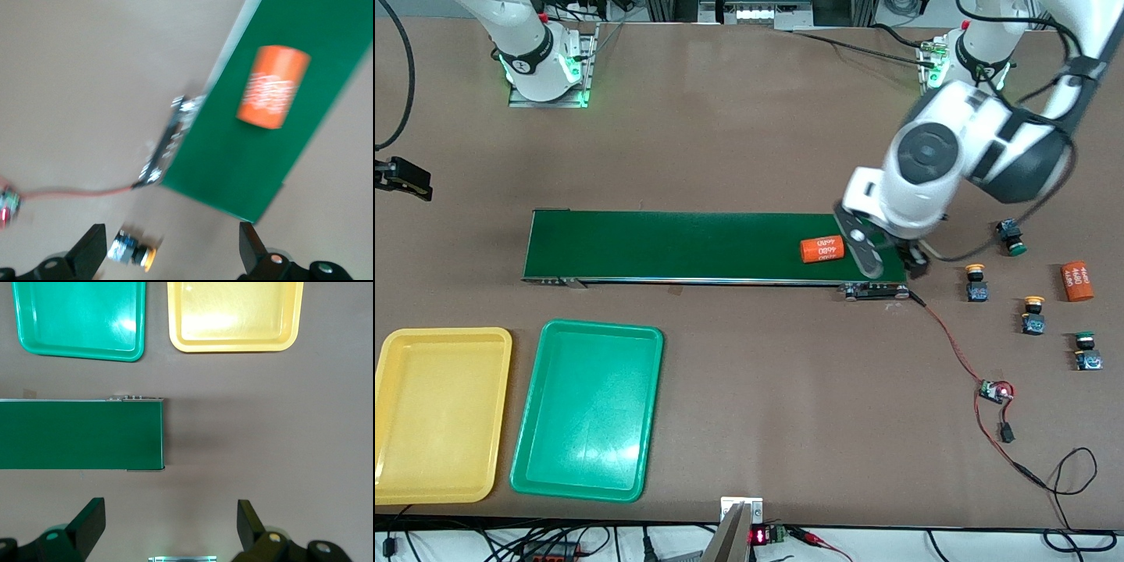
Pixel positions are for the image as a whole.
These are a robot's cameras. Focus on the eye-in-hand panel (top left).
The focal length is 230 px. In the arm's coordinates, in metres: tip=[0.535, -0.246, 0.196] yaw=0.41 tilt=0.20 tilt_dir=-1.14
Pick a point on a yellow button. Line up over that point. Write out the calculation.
Yellow button: pixel (133, 251)
Going straight down, the gripper lands at: (179, 160)
Gap right in the picture ≈ -0.086 m
Gap up in the picture ≈ -0.183 m
Picture right, in the arm's axes = (cos(yaw), sin(yaw)) = (cos(0.41), sin(0.41)) = (0.917, 0.399)
Picture up, in the arm's axes = (-sin(yaw), cos(yaw)) = (-0.399, 0.917)
Move = gap right * picture right + gap up * picture up = -0.086 * (0.917, 0.399) + (-0.183) * (-0.399, 0.917) = (-0.006, -0.202) m
Goal = tip + move = (0.535, -0.246) + (-0.006, -0.202) = (0.529, -0.448) m
Distance to move = sqrt((-0.006)^2 + (-0.202)^2) = 0.202 m
Lined up already (within 0.02 m)? 0.202 >= 0.02, so no
